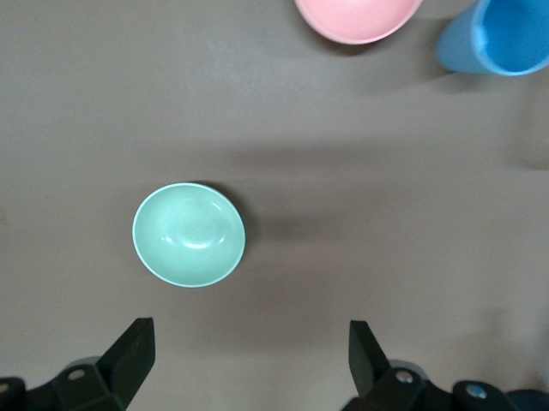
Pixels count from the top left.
Would a rule saying the gripper must be to the left of the blue cup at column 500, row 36, in the camera's view, be satisfied?
Answer:
yes
Which way, right or left, would I slide the gripper in a photo edit to move it toward the blue cup?
Answer:
right
Should a rope on the green bowl at column 190, row 235 be pulled rightwards to centre it in the frame?
Answer:
yes
